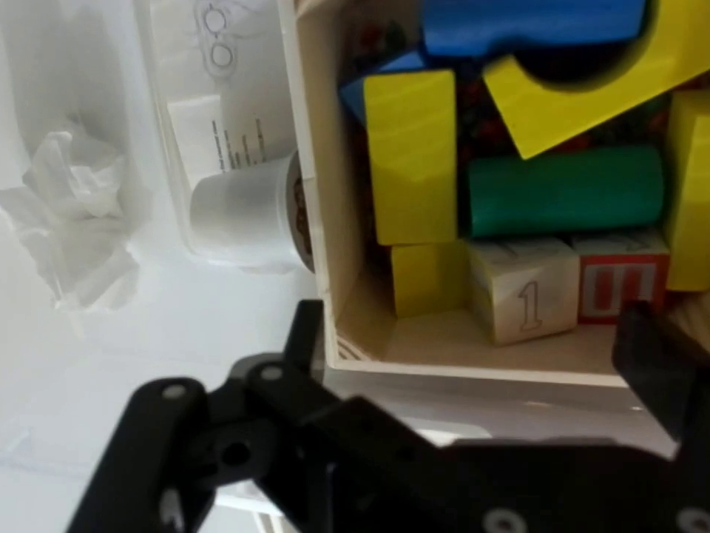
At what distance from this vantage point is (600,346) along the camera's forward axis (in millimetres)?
187

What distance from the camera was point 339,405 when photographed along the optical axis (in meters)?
0.096

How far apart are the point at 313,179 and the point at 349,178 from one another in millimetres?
35

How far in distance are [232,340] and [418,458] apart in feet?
0.720

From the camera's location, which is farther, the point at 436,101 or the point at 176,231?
the point at 176,231

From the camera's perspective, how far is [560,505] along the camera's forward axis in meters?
0.081

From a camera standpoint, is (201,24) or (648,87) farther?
(201,24)

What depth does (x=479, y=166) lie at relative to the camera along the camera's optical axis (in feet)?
0.610

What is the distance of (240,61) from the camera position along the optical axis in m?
0.215

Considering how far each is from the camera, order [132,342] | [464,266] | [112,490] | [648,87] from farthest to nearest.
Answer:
[132,342] > [464,266] > [648,87] > [112,490]

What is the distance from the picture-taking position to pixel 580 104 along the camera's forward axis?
0.163 m

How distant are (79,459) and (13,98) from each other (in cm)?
23.5

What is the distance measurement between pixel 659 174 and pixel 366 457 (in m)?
0.143

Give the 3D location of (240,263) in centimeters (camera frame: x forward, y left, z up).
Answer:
(21.7, 4.5, 0.1)

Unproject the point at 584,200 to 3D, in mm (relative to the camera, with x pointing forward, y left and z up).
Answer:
(177, -76, 22)

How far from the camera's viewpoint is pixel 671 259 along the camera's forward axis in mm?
176

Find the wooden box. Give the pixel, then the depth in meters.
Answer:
(440, 343), 0.200 meters

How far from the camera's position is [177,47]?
8.50 inches
